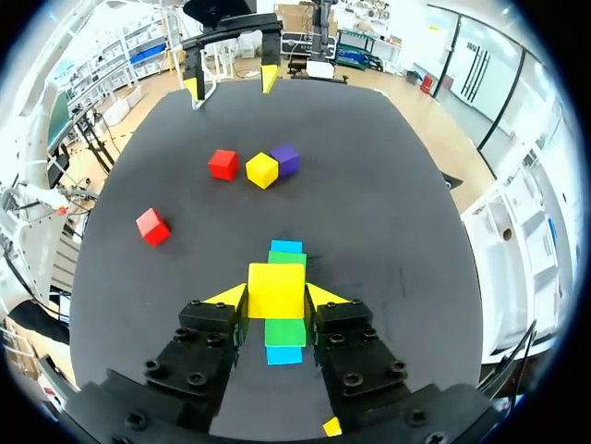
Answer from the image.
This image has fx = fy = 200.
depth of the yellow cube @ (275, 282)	11.0 centimeters.
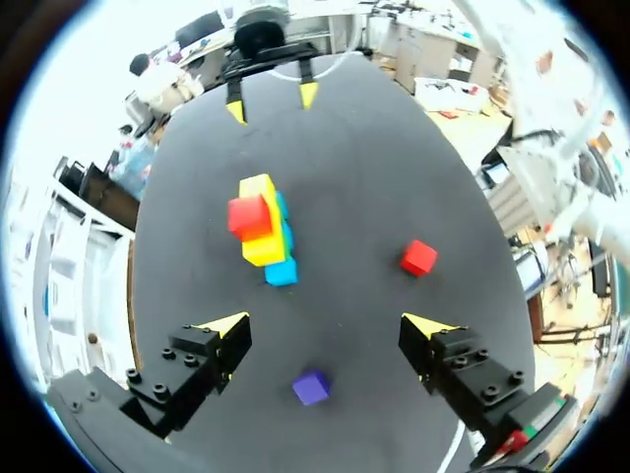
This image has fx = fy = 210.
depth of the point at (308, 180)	30.8 centimeters.
